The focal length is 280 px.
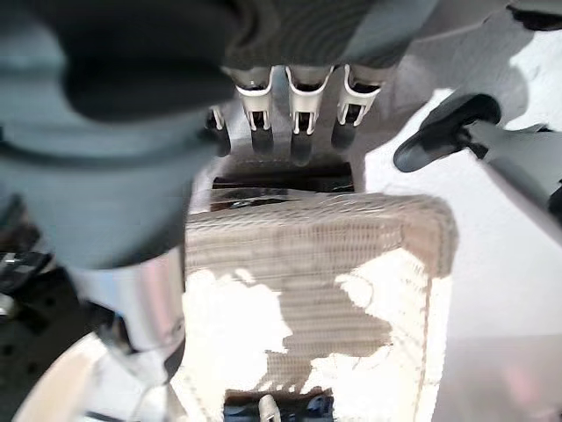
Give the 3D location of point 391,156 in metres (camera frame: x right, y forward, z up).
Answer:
(0.277, 0.623, 0.150)

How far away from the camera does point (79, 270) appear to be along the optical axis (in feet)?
0.22

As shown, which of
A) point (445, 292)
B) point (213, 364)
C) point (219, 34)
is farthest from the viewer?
point (213, 364)

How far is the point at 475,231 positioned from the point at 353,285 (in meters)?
0.54

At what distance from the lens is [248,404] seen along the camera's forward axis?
439 millimetres

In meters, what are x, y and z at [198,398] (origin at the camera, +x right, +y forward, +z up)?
(-0.100, 0.407, -0.254)

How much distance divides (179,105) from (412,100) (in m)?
0.63

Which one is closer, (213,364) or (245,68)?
(245,68)

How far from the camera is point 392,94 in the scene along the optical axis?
556mm

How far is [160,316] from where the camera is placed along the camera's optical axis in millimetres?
80

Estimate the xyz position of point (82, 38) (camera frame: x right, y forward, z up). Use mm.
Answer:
(-28, 42, 28)

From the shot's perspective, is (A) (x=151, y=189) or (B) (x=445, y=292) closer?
(A) (x=151, y=189)

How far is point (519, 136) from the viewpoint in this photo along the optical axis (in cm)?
37.3

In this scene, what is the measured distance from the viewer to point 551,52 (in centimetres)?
50.9

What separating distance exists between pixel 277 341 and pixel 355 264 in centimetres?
17.0

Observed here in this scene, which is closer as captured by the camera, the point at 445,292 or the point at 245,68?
the point at 245,68

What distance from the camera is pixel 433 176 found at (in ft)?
2.12

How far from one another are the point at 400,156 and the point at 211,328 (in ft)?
1.70

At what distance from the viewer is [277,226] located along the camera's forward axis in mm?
264

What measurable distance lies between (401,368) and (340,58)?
0.46m

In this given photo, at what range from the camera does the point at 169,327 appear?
0.09m

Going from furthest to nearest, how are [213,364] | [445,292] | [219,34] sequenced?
1. [213,364]
2. [445,292]
3. [219,34]

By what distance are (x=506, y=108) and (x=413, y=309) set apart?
1.635ft
